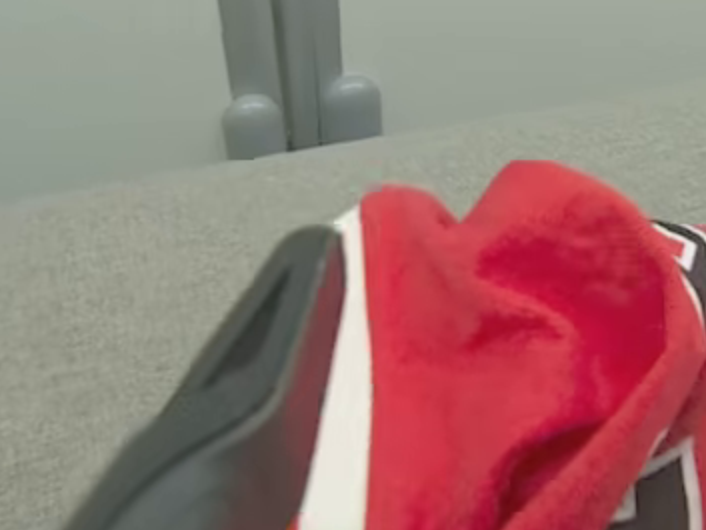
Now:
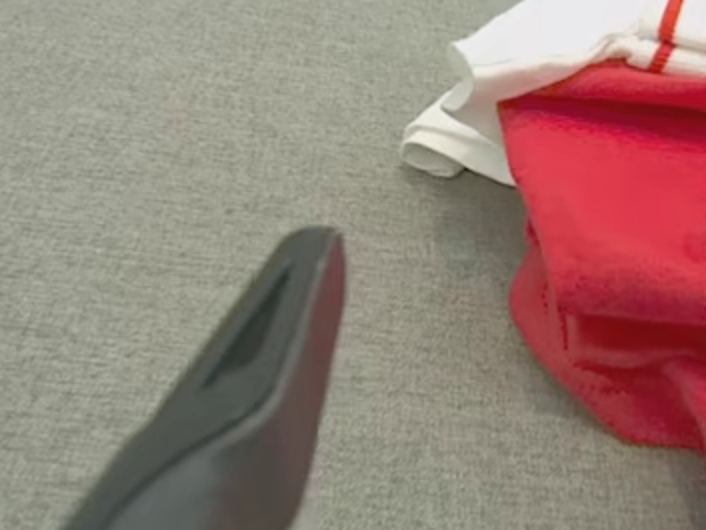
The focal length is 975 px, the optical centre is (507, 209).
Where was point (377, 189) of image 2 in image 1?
out of view
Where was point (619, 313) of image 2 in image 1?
out of view
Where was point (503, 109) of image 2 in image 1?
out of view
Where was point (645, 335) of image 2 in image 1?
out of view
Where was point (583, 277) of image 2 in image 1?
out of view
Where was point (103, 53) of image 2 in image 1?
out of view
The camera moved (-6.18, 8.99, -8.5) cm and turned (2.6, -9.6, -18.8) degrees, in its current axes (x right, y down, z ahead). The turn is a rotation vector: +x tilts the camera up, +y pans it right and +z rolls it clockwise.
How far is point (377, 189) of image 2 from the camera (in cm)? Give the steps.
Match in image 1: out of view, so can't triangulate
Estimated depth ≈ 27.4 cm
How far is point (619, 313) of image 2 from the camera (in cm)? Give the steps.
Match in image 1: out of view, so can't triangulate
Estimated depth ≈ 20.4 cm
